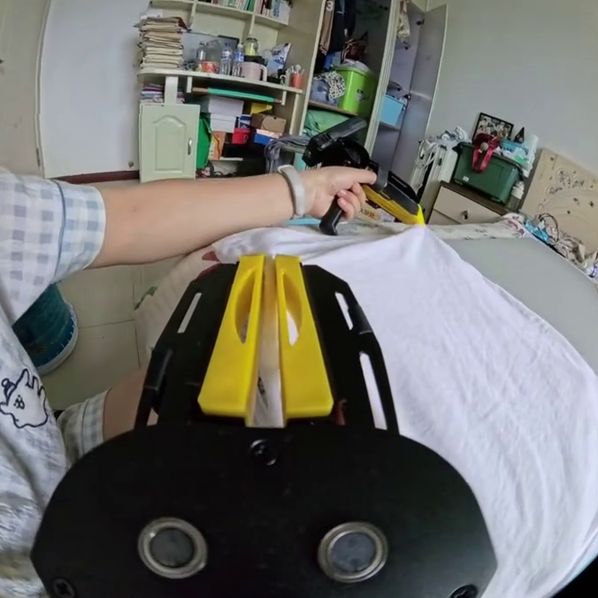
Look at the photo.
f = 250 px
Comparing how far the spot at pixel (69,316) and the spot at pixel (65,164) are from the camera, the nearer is the spot at pixel (69,316).
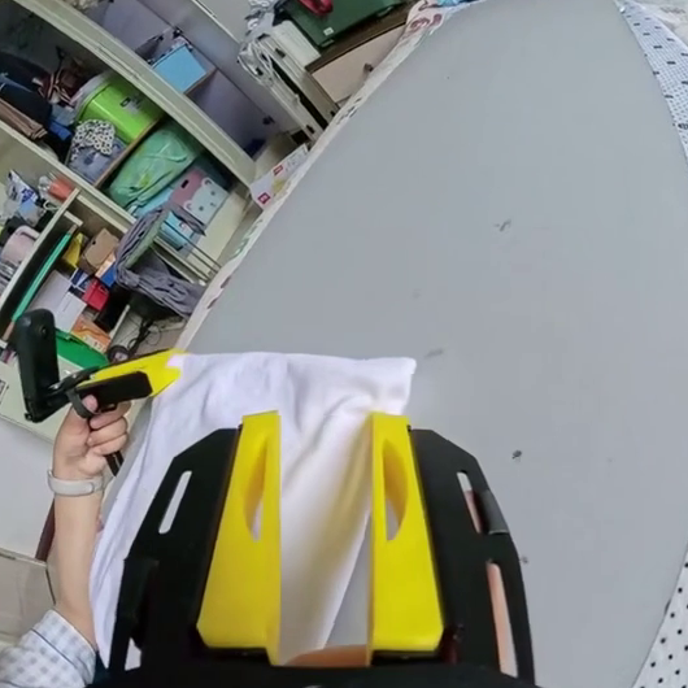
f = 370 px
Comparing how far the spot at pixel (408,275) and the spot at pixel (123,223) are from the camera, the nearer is the spot at pixel (408,275).
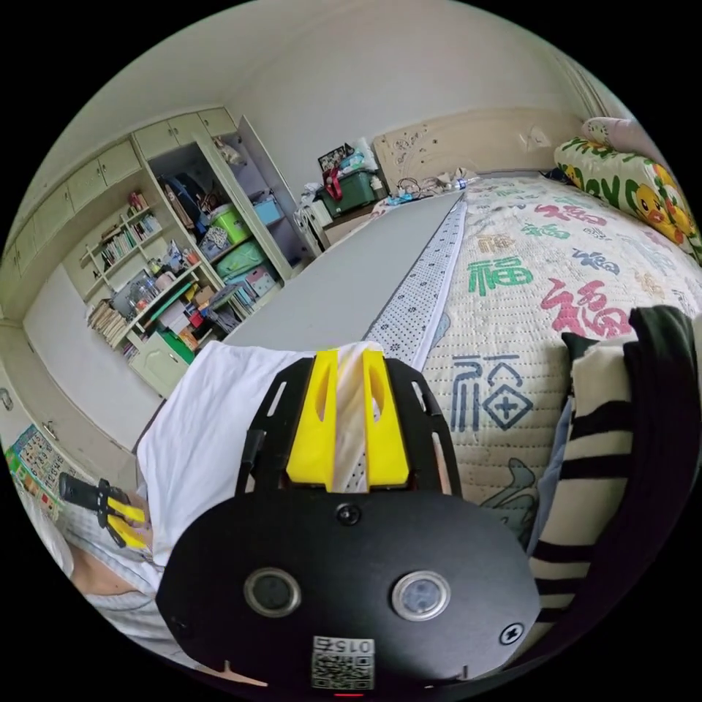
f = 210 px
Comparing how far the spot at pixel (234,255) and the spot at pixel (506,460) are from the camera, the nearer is the spot at pixel (506,460).
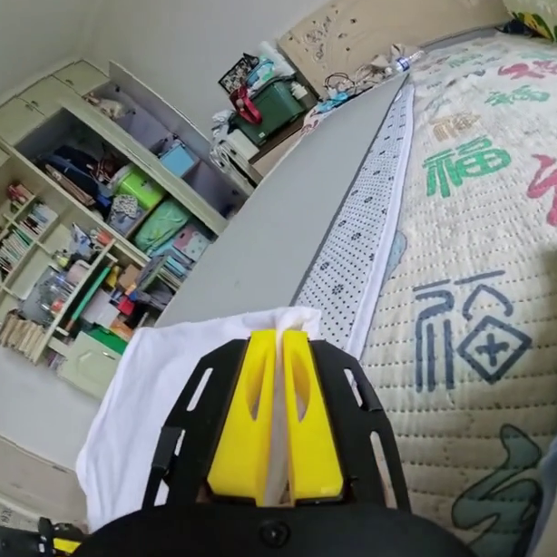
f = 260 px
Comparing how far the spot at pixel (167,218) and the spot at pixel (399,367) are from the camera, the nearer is the spot at pixel (399,367).
